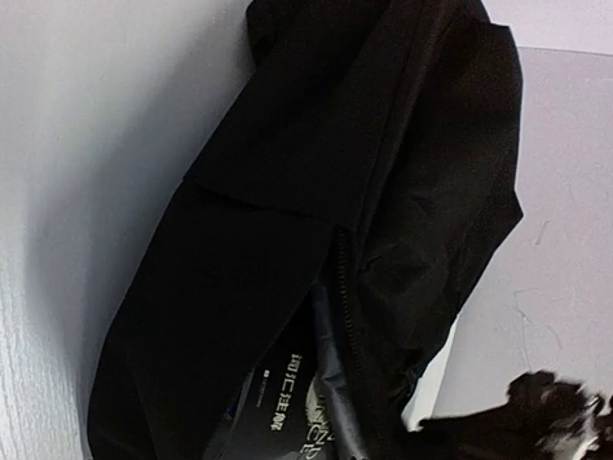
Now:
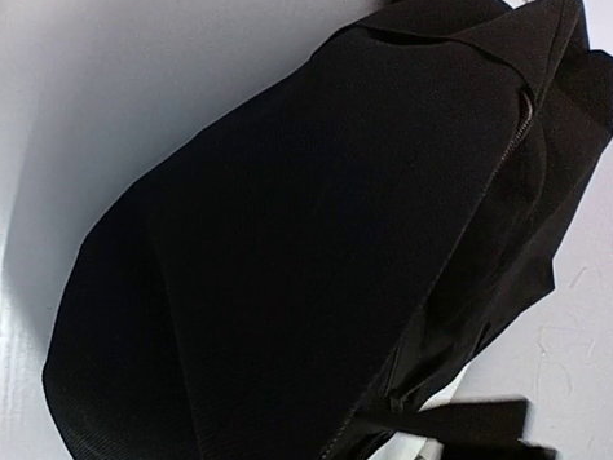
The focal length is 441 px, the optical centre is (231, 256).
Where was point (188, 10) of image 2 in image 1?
out of view
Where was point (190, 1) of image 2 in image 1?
out of view
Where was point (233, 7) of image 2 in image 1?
[29, 91]
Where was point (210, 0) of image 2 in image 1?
[0, 95]
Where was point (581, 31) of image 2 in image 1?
out of view
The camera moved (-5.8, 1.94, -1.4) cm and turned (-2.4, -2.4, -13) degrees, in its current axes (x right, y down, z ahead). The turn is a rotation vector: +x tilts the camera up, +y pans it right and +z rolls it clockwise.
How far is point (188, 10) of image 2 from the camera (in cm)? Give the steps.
In image 1: out of view, so can't triangulate
Depth by eye ≈ 15.9 cm
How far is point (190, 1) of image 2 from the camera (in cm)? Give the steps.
In image 1: out of view, so can't triangulate
Depth by eye ≈ 15.8 cm
